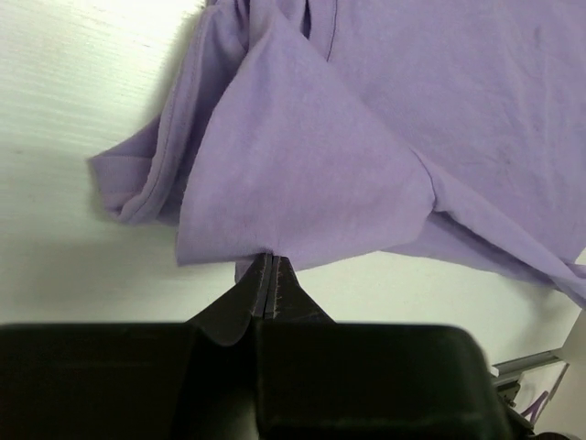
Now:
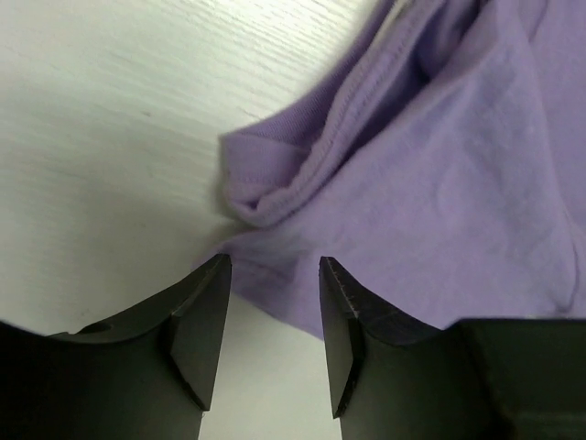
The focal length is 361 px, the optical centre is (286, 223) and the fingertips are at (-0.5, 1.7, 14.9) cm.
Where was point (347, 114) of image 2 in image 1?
[171, 127]
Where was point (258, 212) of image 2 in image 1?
[122, 216]
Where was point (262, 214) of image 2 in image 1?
[126, 217]
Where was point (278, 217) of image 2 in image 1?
[139, 218]
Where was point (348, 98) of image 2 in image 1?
[170, 115]
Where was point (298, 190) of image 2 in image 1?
[148, 194]
